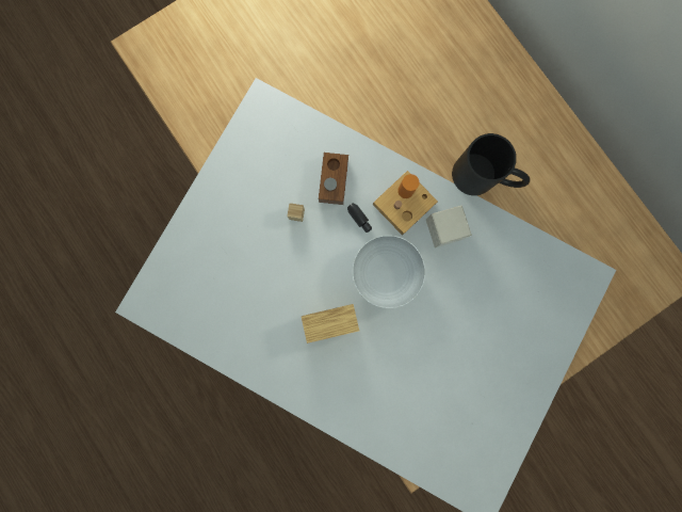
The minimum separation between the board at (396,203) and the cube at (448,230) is 0.7 centimetres.
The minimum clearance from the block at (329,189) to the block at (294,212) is 2.5 centimetres.
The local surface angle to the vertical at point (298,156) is 90°.
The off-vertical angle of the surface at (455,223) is 90°.
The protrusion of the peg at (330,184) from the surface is 0.8 centimetres.
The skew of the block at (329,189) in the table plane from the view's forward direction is 4°.
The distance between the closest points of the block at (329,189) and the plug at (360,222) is 0.8 centimetres.
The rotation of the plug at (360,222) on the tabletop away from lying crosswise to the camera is 54°.
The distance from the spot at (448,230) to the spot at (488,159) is 15.0 centimetres.
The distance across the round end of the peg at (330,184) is 1.9 centimetres.
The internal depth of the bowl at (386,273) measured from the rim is 3.5 centimetres.
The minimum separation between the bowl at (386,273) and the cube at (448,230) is 3.2 centimetres.
